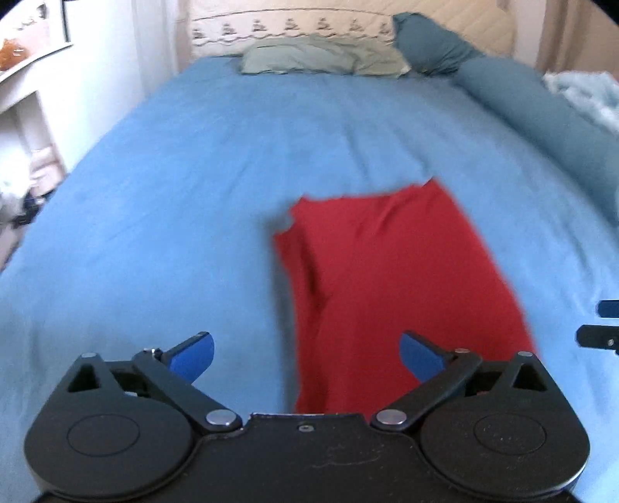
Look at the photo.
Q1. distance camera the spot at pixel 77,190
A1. ~14 in

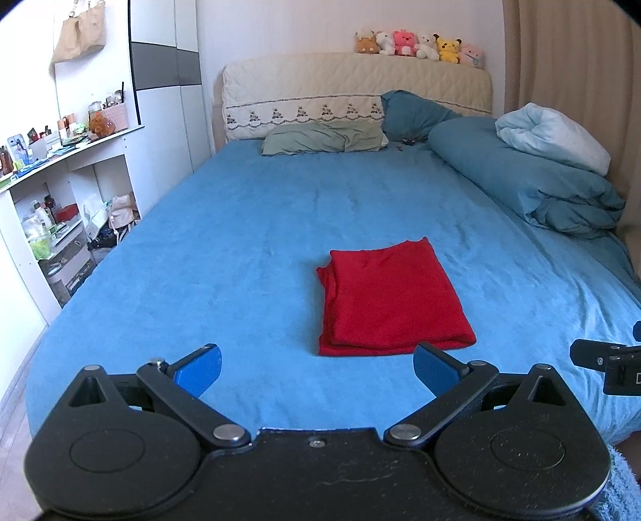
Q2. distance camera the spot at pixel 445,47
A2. ~54 in

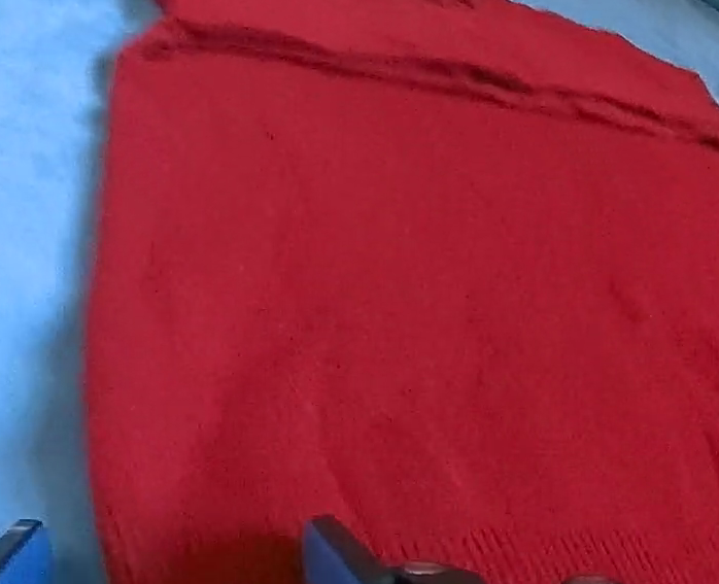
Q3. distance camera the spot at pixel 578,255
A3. ~12 in

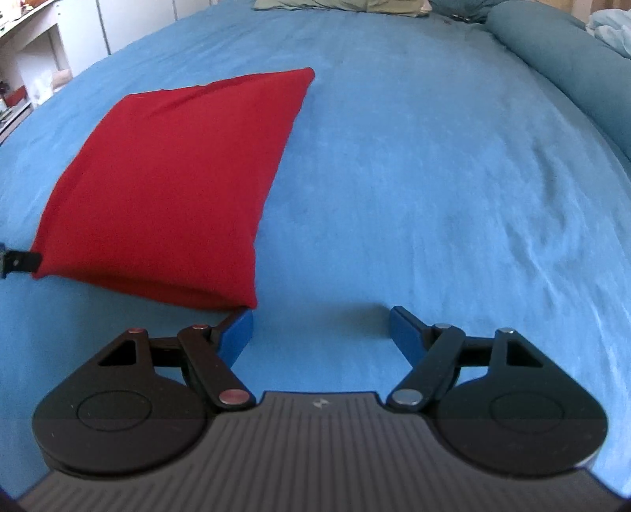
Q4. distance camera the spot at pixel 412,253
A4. ~7 in

